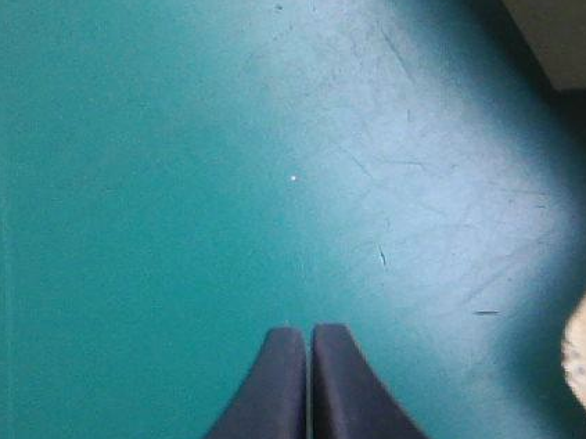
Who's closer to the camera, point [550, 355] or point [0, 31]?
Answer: point [550, 355]
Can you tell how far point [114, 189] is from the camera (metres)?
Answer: 0.348 metres
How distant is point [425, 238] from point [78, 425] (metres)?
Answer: 0.187 metres
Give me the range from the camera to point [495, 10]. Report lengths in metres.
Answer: 0.326 metres
